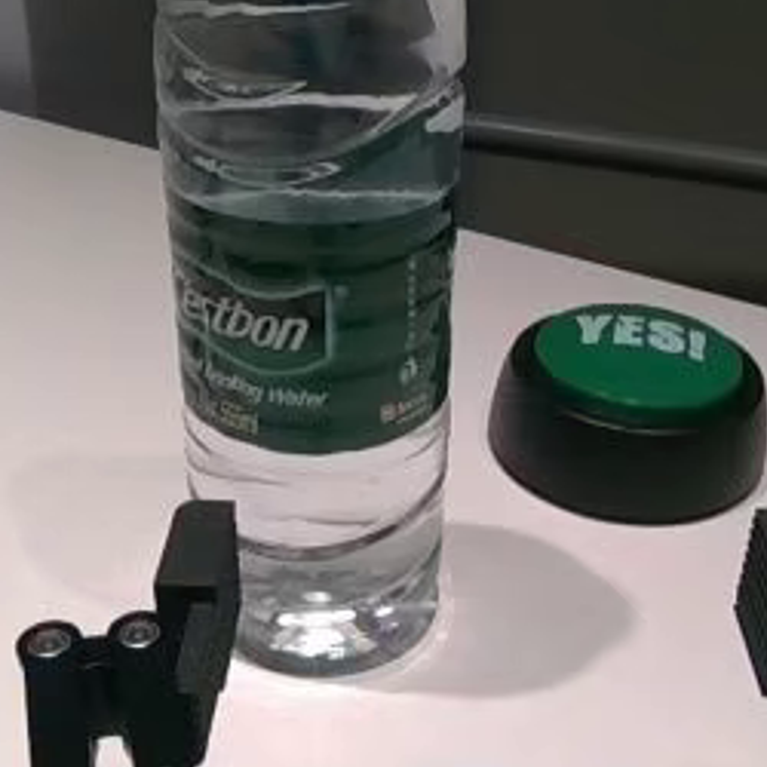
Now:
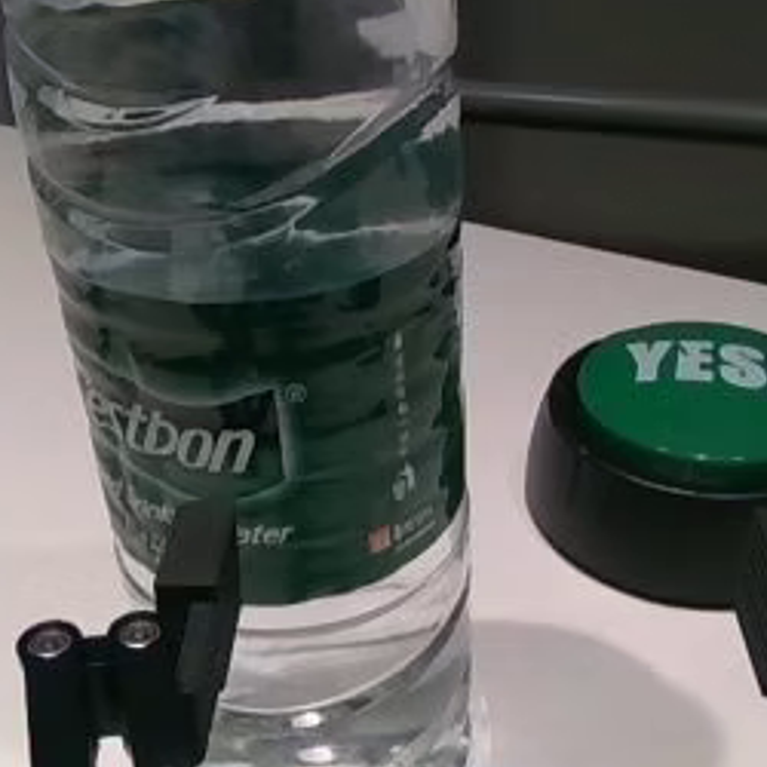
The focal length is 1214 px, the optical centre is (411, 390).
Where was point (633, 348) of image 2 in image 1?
[580, 319]
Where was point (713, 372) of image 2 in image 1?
[642, 339]
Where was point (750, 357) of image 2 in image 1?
[672, 330]
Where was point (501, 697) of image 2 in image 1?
[463, 579]
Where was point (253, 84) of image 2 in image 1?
[330, 79]
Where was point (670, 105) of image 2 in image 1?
[630, 141]
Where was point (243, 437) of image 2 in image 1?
[301, 323]
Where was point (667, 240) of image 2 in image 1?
[623, 268]
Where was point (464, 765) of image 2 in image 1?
[432, 624]
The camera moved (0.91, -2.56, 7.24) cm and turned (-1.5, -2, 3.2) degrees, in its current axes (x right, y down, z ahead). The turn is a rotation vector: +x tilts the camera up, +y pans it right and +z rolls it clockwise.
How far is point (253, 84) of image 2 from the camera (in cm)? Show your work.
In image 1: (330, 79)
Lens distortion: small
With the camera's turn undone = (330, 79) rotated by (1.5, 2, -3.2) degrees = (354, 49)
Parallax in x = 354 - 253 = 101 px
Pixels from centre = 354 - 411 = -57 px
Depth = (focal length * move right - pixels from centre * move ahead) / parallax = (1214 * 0.91 - (-57) * 7.24) / 101 = (1104.74 - (-412.68)) / 101 = 1517.42 / 101 = 15.0 cm
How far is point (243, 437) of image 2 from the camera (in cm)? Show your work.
In image 1: (301, 323)
Lens distortion: small
With the camera's turn undone = (301, 323) rotated by (1.5, 2, -3.2) degrees = (339, 296)
Parallax in y = 296 - 437 = -141 px
Pixels from centre = 296 - 390 = -94 px
Depth = (focal length * move down - pixels from centre * move ahead) / parallax = (1214 * (-2.56) - (-94) * 7.24) / (-141) = (-3107.84 - (-680.56)) / (-141) = -2427.28 / (-141) = 17.2 cm
